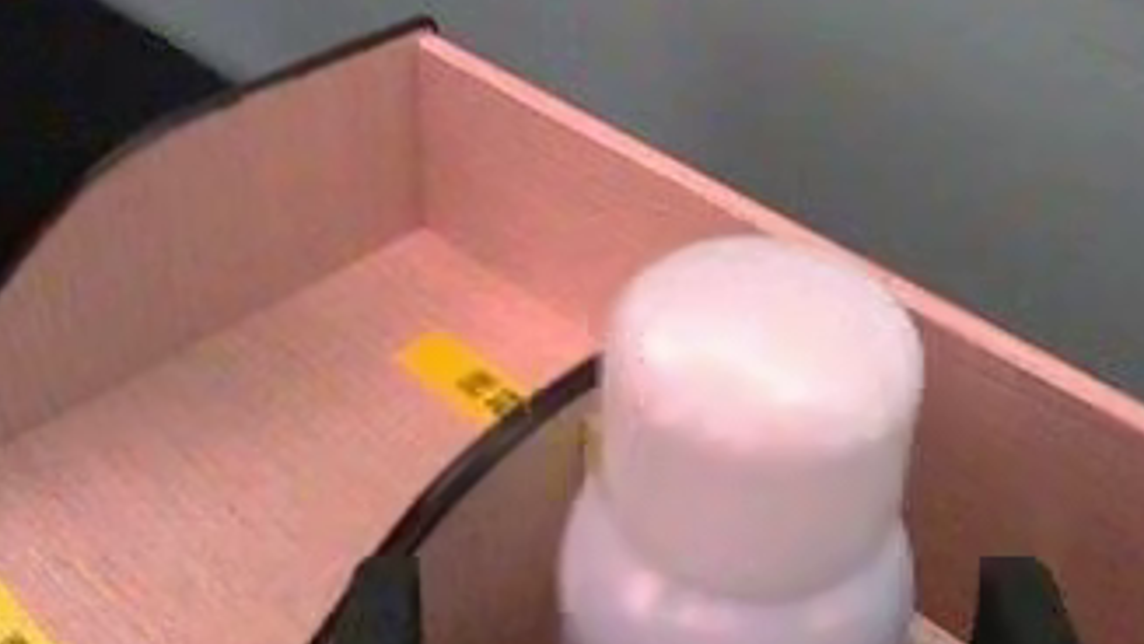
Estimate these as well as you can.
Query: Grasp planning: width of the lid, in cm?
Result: 3.3
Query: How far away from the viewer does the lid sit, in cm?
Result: 14.4
